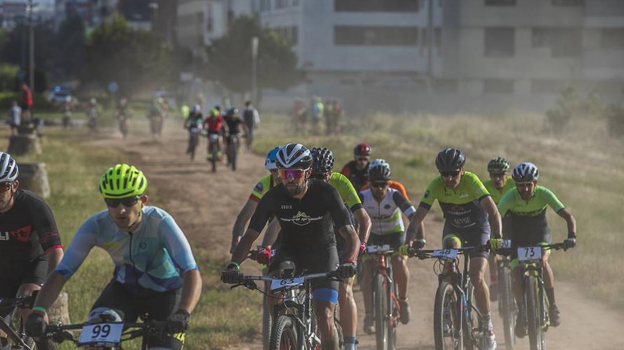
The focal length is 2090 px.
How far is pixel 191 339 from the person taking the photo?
72.5ft

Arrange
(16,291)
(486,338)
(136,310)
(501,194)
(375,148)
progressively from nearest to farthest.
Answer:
(136,310)
(16,291)
(486,338)
(501,194)
(375,148)

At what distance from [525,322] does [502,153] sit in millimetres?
54449

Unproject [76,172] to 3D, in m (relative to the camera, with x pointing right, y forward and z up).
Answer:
(-6.83, 60.58, 0.08)

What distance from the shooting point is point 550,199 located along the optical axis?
21.1 metres

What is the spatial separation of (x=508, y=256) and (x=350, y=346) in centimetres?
599

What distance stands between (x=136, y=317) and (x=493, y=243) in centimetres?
645

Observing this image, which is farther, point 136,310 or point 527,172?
point 527,172

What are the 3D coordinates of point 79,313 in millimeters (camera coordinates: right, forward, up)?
(-2601, 23423, -1547)

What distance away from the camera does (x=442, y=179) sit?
65.9ft

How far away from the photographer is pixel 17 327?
64.4 feet

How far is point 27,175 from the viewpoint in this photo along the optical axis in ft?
145

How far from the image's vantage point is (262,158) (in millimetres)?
69819

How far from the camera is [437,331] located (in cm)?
1735

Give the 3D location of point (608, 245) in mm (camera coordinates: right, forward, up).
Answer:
(5013, 35360, -1192)

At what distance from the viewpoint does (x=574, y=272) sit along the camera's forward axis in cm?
3102

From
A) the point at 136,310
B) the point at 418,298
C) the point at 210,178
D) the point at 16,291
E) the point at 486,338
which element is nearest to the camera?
the point at 136,310

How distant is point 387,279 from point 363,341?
2329 millimetres

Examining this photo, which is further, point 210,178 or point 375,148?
point 375,148

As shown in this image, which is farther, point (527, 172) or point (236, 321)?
point (236, 321)

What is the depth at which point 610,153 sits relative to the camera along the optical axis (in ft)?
257

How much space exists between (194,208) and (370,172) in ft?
76.1

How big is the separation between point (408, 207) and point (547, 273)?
1.59 m
